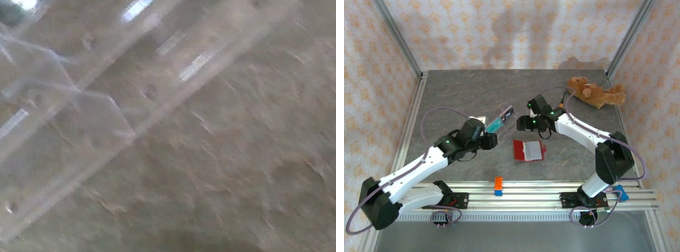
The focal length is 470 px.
Question: Estimate depth: the spot at [133, 163].
Options: 8.6 in | 5.5 in
Answer: 8.6 in

Question: Quick one: depth of the spot at [199, 188]?
Options: 8.0 in | 14.1 in
Answer: 8.0 in

Question: which of the spot at [305, 71] and the spot at [125, 145] does the camera see from farther away
Options: the spot at [305, 71] | the spot at [125, 145]
Answer: the spot at [125, 145]

Question: Camera-to-spot at [199, 59] range?
Options: 3.6 in | 7.9 in | 37.4 in | 17.2 in
Answer: 7.9 in

Question: How far does the spot at [244, 245] lie from the point of view of this shot?
Options: 11.1 in | 7.8 in
Answer: 7.8 in

